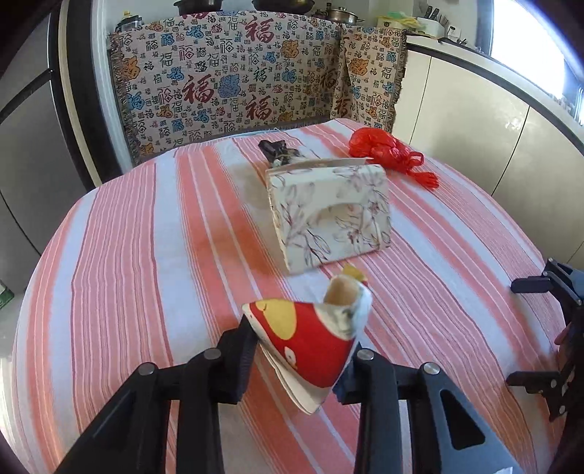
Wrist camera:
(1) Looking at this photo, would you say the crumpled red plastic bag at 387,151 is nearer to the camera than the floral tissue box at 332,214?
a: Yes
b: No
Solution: b
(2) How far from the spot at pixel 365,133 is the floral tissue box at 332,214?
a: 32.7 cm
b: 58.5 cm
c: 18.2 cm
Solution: c
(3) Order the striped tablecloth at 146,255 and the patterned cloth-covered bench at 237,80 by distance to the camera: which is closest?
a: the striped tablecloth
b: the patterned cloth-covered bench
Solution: a
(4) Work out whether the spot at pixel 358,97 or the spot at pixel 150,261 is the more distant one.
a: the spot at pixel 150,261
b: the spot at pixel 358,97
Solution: b
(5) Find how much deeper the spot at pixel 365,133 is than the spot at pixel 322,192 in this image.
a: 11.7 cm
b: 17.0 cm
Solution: a
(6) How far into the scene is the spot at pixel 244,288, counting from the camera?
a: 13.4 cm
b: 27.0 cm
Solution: a
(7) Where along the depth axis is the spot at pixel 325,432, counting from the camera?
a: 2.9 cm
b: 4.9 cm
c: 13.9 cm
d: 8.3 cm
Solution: d
